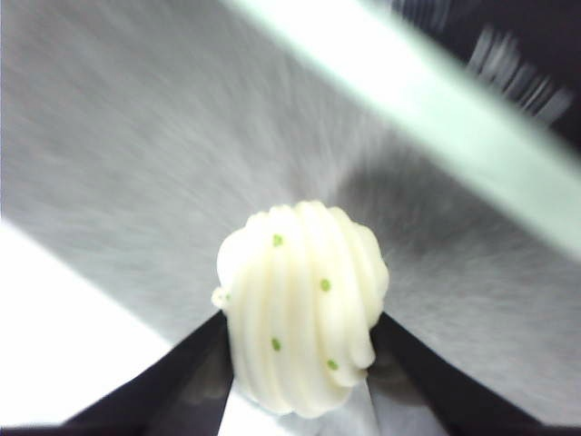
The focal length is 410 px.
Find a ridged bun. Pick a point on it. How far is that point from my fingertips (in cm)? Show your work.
Where the fingertips would meet: at (301, 315), depth ≈ 12.3 cm
Ridged bun: at (299, 304), depth ≈ 9.8 cm
Forward = object depth - fingertip depth = 9.8 - 12.3 = -2.5 cm
Right of the fingertips ≈ -0.1 cm
Down from the fingertips ≈ -0.9 cm
Distance = √(forward² + right² + down²) = √((-2.5)² + (-0.1)² + (-0.9)²) = 2.7 cm
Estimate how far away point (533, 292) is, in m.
0.176
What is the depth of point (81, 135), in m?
0.201
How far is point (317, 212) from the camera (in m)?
0.111
